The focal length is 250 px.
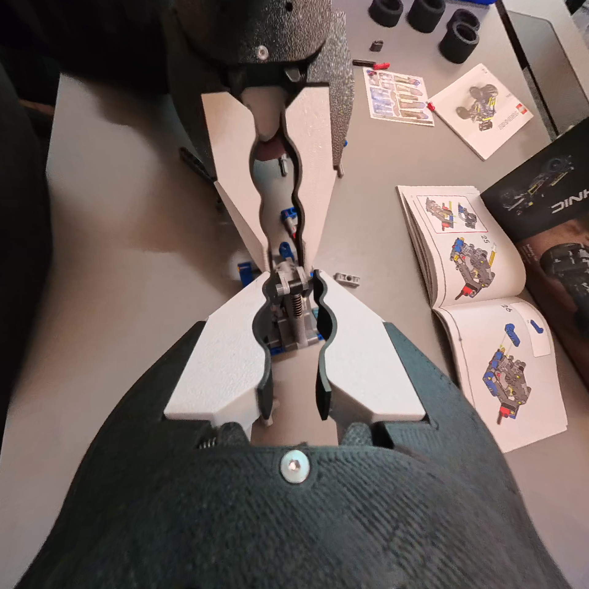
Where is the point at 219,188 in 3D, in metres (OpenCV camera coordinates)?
(-0.041, -0.059, 0.137)

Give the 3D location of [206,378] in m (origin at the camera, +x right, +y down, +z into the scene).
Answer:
(-0.026, 0.024, 0.072)

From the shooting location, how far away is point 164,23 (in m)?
0.12

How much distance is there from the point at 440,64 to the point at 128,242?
1.478 ft

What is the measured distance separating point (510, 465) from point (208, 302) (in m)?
0.29

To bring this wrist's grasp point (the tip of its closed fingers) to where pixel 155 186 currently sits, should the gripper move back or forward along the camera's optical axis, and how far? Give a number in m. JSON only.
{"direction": "forward", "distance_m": 0.062}

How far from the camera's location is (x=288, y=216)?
0.738ft

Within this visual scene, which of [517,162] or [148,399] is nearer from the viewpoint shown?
[148,399]

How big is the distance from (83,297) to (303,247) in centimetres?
16.7

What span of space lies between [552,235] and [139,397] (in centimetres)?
33.8

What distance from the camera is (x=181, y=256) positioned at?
20.4 cm

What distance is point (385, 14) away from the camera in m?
0.32

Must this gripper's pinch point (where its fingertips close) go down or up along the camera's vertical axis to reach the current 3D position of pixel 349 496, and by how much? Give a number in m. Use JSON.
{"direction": "down", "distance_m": 0.052}

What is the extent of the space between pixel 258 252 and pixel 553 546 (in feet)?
1.10

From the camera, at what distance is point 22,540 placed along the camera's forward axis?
14.4 centimetres

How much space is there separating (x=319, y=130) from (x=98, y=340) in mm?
202

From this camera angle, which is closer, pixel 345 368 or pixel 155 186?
pixel 345 368

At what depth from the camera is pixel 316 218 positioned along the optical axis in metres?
0.15

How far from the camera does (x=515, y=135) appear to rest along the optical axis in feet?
1.08

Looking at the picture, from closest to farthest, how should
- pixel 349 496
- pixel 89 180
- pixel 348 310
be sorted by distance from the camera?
pixel 349 496
pixel 348 310
pixel 89 180

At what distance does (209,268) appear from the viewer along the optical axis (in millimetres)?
206

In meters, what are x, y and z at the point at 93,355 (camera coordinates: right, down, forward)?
(-0.142, 0.043, 0.174)

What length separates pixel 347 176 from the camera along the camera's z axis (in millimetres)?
259

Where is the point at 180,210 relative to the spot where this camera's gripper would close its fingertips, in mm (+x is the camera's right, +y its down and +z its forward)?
(-98, -58, 61)

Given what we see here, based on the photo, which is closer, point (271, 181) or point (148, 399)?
point (148, 399)

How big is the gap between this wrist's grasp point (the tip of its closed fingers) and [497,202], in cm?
26.3

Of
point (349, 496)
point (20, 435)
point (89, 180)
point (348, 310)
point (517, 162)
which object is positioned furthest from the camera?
point (517, 162)
